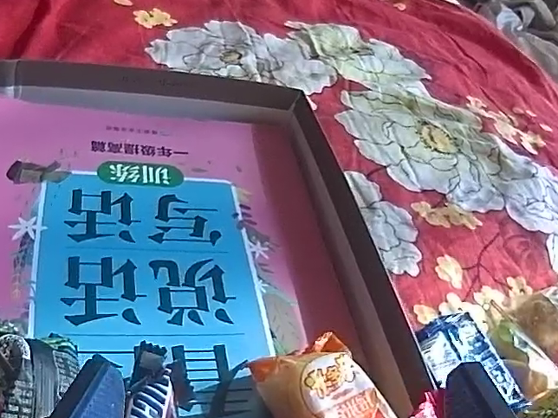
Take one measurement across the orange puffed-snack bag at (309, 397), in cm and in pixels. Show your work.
True size ≈ 4.4 cm
Endpoints: (271, 414), (366, 374)
Apparent size = √((366 − 271)² + (414 − 374)²) = 103 px
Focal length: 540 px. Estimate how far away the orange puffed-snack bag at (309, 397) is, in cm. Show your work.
Depth = focal length × true size / apparent size = 540 × 4.4 / 103 = 23.1 cm
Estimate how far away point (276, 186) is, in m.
0.335
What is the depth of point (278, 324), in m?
0.264
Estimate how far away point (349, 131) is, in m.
0.408
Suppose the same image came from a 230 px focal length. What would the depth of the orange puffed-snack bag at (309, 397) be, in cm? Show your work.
Depth = focal length × true size / apparent size = 230 × 4.4 / 103 = 9.8 cm
